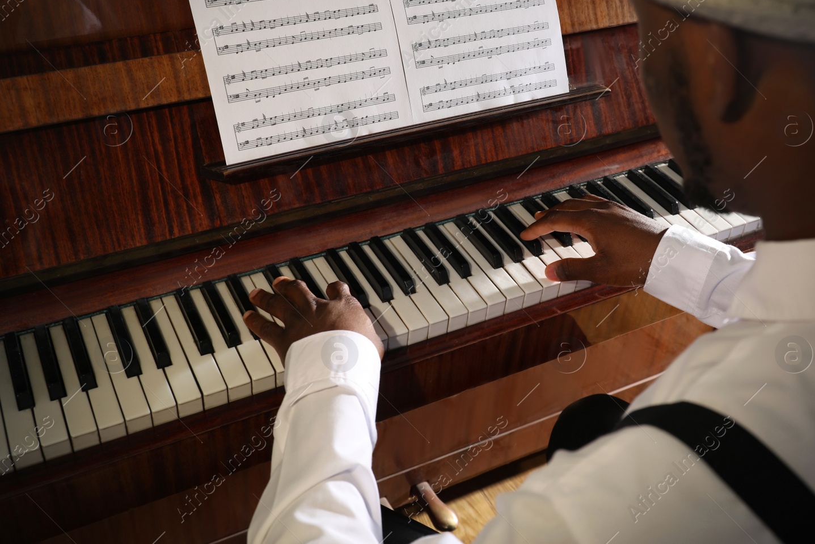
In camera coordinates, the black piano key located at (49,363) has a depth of 0.927 m.
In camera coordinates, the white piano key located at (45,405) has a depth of 0.901 m.
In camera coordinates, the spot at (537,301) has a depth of 1.105 m.
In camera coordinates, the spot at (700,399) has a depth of 0.590 m.
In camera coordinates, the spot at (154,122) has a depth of 1.029 m.
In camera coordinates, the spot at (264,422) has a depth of 0.970 m.
